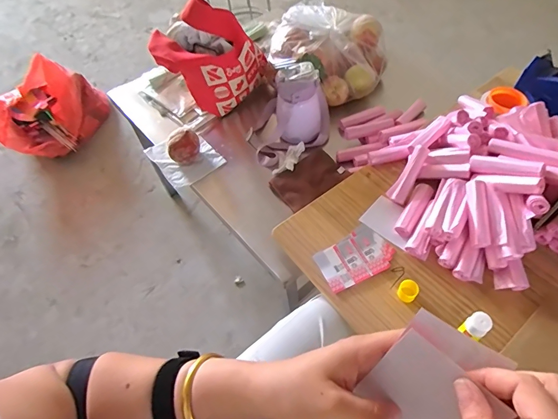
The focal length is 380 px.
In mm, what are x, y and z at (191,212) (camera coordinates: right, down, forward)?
(-328, 13, 1464)

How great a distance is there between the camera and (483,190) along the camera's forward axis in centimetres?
67.2

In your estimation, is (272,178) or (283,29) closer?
(272,178)

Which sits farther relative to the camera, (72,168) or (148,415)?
(72,168)

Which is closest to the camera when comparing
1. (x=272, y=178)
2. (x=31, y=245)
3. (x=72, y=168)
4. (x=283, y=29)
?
(x=272, y=178)

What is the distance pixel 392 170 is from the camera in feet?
2.650

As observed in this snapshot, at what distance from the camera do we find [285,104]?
2.803 feet

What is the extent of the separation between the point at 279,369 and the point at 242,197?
60.7 centimetres

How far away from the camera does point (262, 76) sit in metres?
1.056

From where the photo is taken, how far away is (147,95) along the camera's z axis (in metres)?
1.148

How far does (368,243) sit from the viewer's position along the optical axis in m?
0.706

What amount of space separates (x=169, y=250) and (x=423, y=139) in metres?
0.957

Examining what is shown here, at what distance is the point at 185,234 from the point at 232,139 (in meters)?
0.538

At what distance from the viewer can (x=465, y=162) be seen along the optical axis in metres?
0.710

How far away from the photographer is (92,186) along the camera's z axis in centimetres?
166.2

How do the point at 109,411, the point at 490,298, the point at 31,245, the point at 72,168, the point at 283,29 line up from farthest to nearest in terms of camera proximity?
the point at 72,168 → the point at 31,245 → the point at 283,29 → the point at 490,298 → the point at 109,411

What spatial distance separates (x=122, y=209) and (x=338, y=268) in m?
1.147

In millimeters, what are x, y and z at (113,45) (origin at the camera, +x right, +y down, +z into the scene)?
(-1022, -1017, 2424)

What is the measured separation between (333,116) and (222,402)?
890mm

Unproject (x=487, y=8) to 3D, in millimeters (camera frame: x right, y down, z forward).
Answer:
(1057, -1015, 1905)

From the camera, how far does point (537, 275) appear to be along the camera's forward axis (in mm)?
645

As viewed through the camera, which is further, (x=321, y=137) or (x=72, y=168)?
(x=72, y=168)

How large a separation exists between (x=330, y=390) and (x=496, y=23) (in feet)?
7.232
